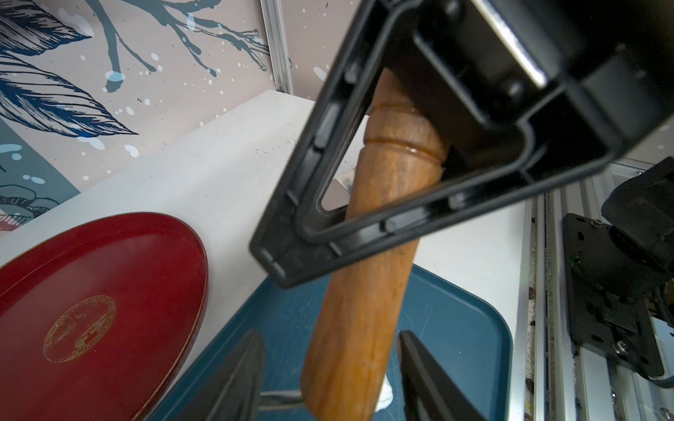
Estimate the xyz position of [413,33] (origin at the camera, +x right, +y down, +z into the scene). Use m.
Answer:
(0.018, -0.037, 0.054)

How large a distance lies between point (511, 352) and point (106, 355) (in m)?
0.43

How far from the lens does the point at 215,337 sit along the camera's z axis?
0.27m

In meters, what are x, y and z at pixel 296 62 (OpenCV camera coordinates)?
(-0.110, -0.412, 0.726)

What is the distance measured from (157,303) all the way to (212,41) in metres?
0.59

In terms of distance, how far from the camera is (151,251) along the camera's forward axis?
1.142 feet

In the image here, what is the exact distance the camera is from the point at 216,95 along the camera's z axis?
0.63m

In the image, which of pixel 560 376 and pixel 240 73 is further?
pixel 240 73

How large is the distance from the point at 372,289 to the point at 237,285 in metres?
0.29

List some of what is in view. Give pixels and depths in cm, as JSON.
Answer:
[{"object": "rolling pin", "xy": [364, 291], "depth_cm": 6.9}]

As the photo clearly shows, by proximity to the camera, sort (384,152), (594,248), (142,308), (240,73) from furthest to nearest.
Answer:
(240,73)
(594,248)
(142,308)
(384,152)

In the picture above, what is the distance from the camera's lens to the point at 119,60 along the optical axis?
45.5 centimetres

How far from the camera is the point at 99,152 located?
0.46 m

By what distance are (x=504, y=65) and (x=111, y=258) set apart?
472mm

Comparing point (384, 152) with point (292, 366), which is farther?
point (292, 366)

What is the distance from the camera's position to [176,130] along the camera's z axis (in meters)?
0.57

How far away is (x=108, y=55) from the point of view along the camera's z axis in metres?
0.44

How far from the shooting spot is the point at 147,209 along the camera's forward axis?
41.3cm
